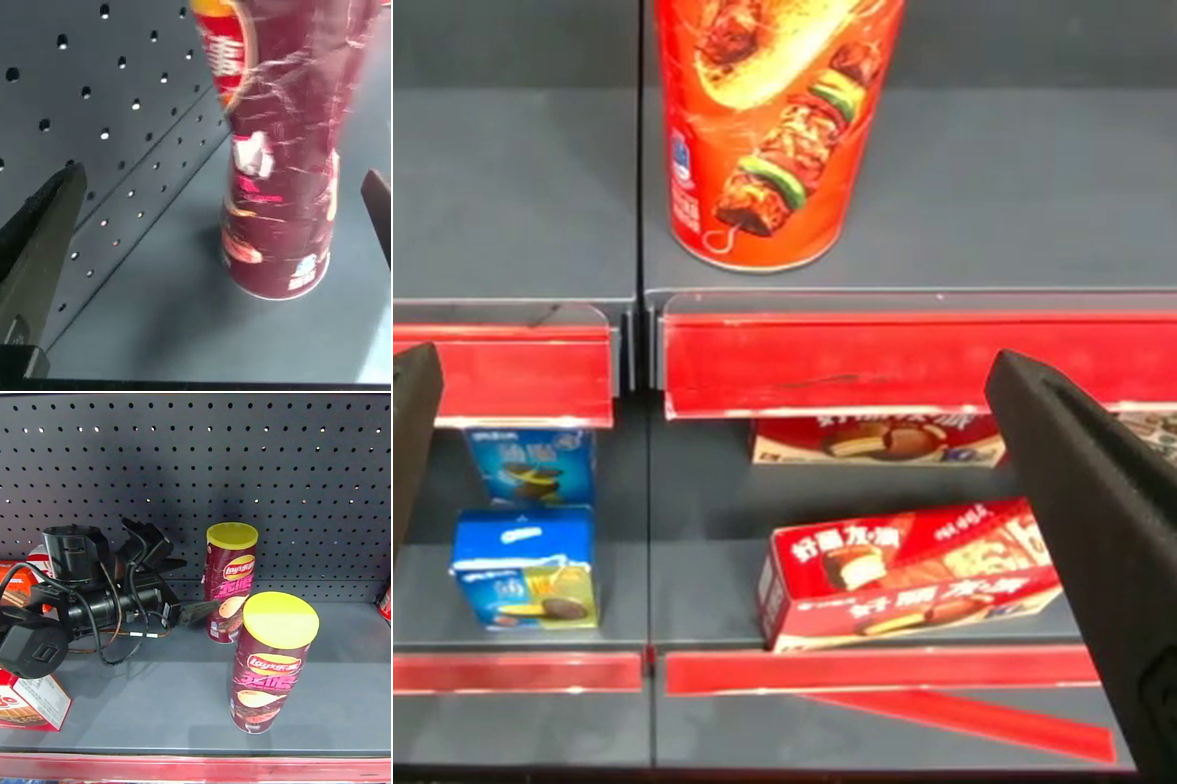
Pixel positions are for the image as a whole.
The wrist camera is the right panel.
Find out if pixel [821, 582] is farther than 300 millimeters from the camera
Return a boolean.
true
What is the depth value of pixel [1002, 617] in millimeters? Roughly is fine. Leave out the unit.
589
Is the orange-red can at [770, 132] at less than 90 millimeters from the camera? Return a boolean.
false
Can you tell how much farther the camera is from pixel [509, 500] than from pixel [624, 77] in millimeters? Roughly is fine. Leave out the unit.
222
